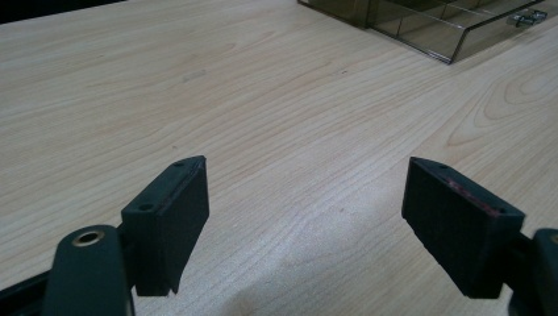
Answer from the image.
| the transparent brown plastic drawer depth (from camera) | 24.1 cm |
